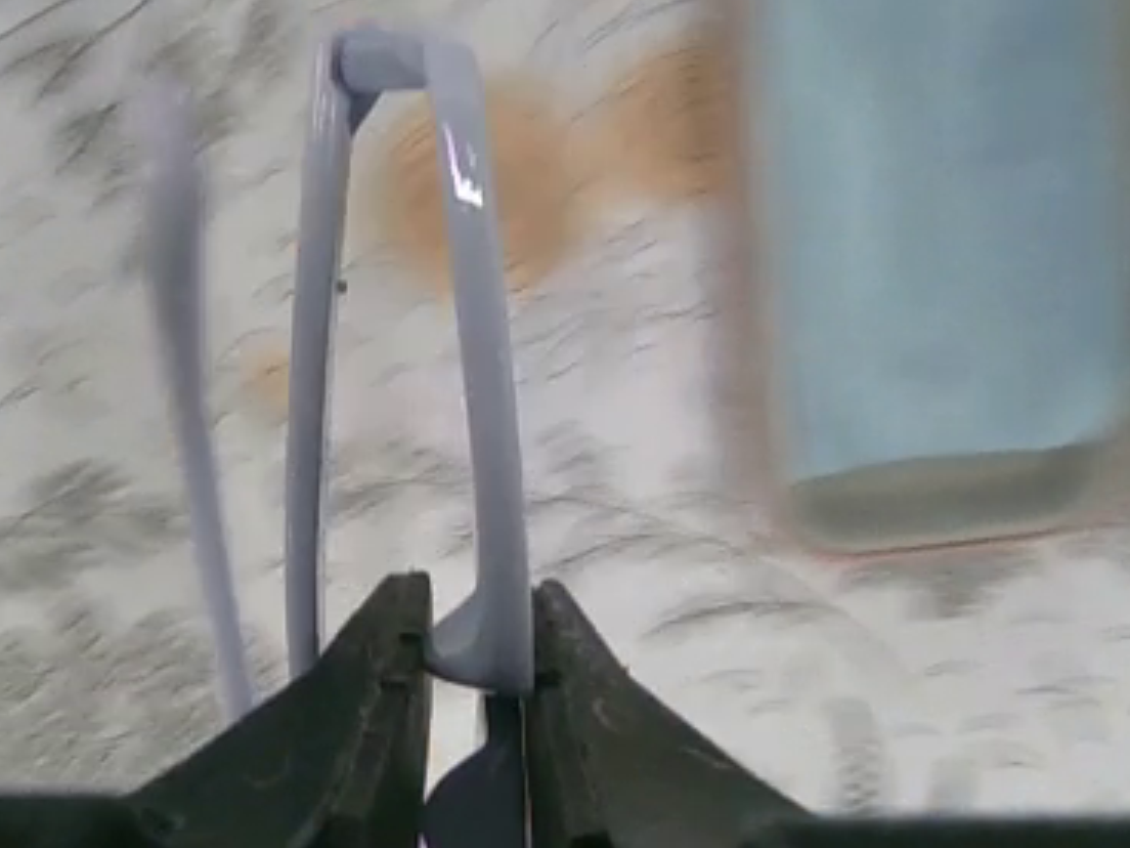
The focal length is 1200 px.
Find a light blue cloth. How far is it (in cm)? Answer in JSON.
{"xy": [947, 213], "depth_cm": 22.8}
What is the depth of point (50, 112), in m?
0.222
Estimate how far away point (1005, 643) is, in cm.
24.5
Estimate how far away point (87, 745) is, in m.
0.246
